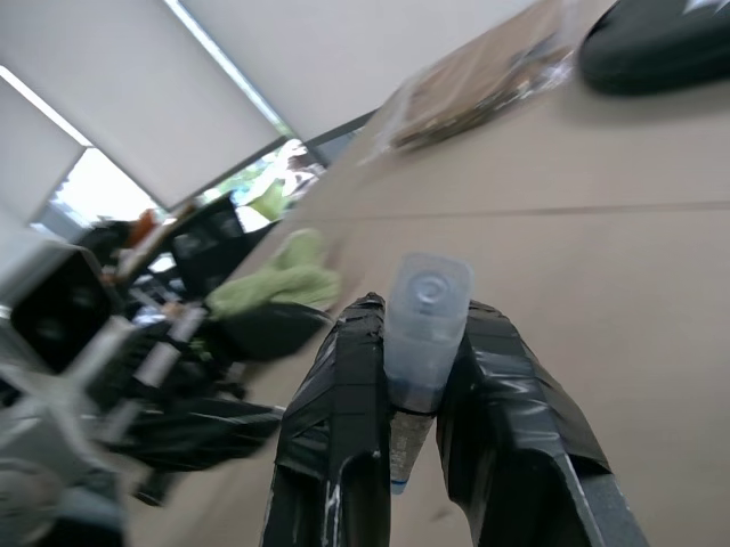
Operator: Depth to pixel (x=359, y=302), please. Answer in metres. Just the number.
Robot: 0.09
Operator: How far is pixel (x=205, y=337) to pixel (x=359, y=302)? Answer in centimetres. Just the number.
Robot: 17
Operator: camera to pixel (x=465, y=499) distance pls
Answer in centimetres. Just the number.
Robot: 7
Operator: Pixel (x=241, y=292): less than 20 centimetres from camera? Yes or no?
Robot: No
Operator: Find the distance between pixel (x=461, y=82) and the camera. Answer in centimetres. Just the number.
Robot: 52
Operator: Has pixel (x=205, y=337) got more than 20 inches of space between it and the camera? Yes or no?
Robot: No
